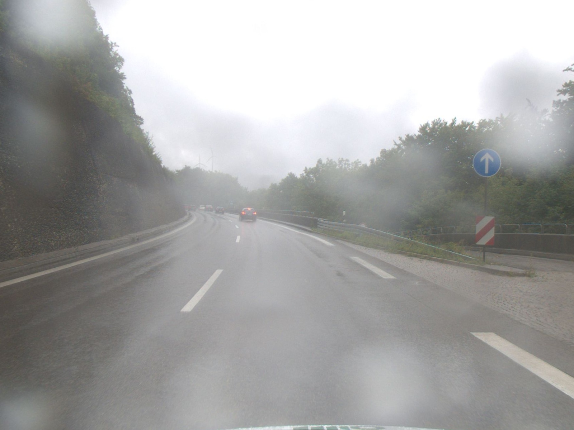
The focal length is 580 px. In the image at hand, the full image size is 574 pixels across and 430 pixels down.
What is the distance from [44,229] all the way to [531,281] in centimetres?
1421

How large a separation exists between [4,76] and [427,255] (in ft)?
47.1

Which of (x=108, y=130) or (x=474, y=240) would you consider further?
(x=108, y=130)

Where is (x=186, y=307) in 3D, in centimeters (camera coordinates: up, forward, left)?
(-137, 904, 156)

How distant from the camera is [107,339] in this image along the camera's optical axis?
6.84 meters

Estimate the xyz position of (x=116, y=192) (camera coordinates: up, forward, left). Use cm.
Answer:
(104, 2882, 837)

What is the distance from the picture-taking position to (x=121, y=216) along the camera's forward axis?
93.5 ft

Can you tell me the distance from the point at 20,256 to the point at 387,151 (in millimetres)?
58169

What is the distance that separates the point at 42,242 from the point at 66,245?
5.85ft

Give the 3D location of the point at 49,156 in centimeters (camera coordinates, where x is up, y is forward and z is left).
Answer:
(191, 2028, 819)

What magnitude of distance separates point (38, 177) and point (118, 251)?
12.2ft

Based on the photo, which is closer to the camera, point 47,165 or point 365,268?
point 365,268

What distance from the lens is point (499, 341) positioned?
6.69 meters

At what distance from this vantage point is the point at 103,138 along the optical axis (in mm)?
29468

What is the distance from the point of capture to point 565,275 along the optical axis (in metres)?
14.3

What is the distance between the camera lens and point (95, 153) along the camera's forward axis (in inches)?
1048

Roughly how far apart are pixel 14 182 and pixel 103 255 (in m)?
3.46

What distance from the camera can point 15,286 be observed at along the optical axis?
11676mm

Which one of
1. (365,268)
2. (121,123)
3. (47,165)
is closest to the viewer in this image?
(365,268)

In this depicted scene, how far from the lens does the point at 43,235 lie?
694 inches

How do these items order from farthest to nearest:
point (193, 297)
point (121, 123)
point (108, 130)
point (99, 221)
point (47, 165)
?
point (121, 123) > point (108, 130) > point (99, 221) > point (47, 165) > point (193, 297)

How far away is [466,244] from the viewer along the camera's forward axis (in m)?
15.9
